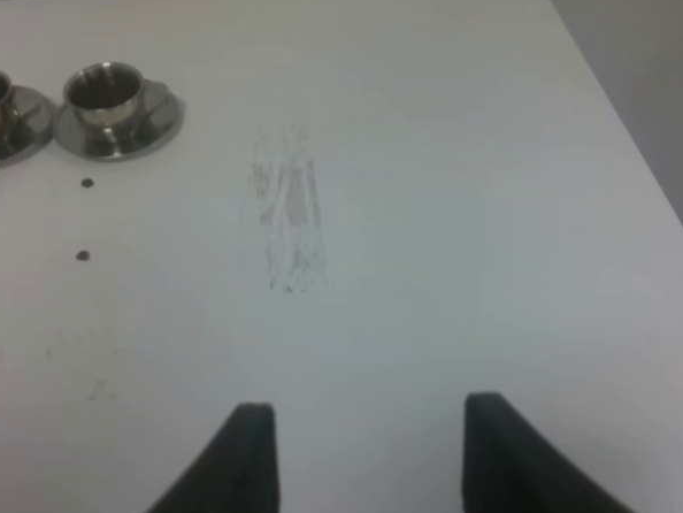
In this image, the point at (183, 101) is behind the point at (40, 273) by roughly 11.7 cm.
distance from the point at (352, 181) to the point at (206, 206) is roughly 10.6 cm
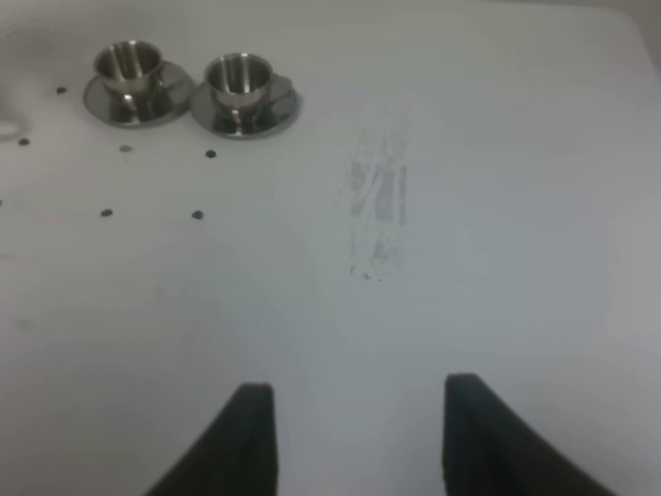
In this image, the point at (254, 291) is behind the point at (34, 473) by roughly 8.3 cm.
distance from the point at (657, 231) to the point at (477, 260) is roughly 14.4 cm
